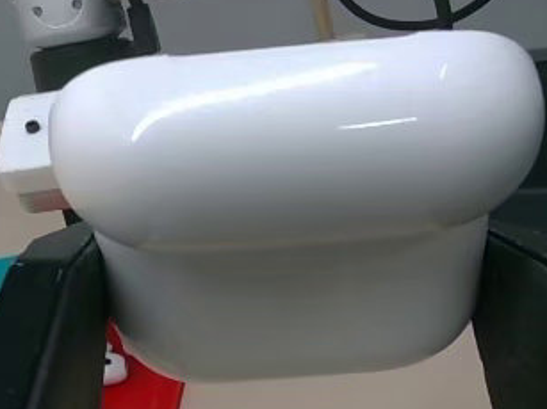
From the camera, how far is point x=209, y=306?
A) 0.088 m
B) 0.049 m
A) 0.088 m
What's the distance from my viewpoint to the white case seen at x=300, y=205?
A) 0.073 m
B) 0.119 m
A) 0.073 m
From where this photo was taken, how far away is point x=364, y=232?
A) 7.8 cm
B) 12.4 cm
A) 7.8 cm
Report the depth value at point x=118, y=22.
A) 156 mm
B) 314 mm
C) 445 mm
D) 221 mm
B) 314 mm
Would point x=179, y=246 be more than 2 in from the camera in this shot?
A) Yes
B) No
A) Yes
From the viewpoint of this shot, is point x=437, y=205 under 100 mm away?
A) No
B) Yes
B) Yes
